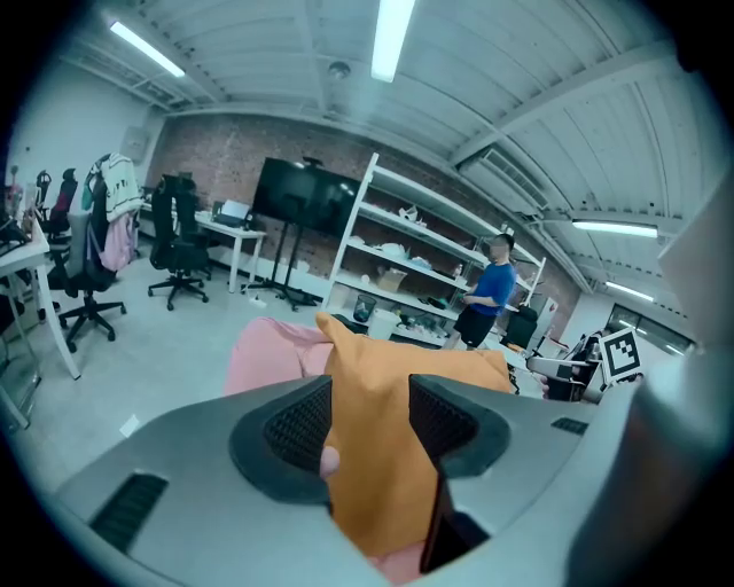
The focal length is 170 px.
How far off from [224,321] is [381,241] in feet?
7.00

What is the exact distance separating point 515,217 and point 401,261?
2.42m

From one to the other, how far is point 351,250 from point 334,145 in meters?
1.57

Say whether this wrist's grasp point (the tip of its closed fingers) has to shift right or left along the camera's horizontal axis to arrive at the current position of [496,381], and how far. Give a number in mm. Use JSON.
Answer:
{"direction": "right", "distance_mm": 215}

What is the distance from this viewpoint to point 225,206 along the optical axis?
5.725ft

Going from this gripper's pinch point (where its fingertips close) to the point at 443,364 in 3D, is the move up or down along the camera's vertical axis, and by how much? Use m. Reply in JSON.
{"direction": "down", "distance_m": 0.058}

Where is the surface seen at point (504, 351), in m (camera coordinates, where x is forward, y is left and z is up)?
(1.274, -1.190, -0.551)

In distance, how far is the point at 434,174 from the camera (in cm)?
224.5

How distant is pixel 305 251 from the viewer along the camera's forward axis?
2378 mm

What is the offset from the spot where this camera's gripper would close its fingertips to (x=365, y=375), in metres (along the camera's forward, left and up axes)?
(0.054, 0.013, -0.033)

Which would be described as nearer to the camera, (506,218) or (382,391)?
(382,391)

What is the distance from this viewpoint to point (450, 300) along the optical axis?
9.144 feet

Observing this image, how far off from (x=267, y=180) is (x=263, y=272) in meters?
1.28

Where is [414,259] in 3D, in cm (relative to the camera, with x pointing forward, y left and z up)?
(202.2, -52.9, 36.2)

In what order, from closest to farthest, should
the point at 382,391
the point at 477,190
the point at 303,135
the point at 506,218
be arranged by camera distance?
the point at 382,391
the point at 303,135
the point at 477,190
the point at 506,218

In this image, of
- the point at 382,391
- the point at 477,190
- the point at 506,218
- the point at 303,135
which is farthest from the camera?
the point at 506,218

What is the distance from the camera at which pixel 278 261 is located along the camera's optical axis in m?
2.12

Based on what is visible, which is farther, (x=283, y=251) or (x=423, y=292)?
(x=423, y=292)

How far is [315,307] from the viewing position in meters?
2.28

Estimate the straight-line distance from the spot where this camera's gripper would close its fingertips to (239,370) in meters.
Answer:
0.24

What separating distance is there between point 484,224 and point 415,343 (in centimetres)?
184.1

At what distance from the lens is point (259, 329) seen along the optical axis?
0.873 ft

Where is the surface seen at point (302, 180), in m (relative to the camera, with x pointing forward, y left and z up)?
(1.753, 0.796, 1.278)

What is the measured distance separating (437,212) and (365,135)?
1.52m

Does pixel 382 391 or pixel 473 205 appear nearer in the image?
pixel 382 391

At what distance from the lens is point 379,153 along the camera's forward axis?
2.10 meters

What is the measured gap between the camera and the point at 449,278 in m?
2.06
